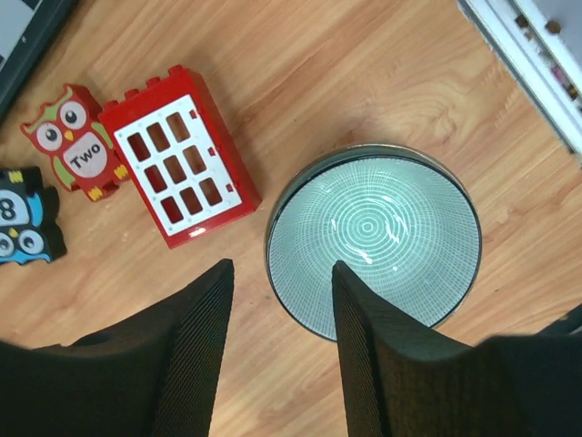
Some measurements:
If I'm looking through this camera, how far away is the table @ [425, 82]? 0.252 metres from the camera.
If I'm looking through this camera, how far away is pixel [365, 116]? 0.260 metres from the camera.
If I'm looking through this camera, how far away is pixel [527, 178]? 0.261 metres from the camera.
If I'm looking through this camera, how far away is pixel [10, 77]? 0.250 metres from the camera.
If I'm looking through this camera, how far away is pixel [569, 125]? 0.264 metres from the camera.
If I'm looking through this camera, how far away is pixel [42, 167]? 0.284 metres from the camera.
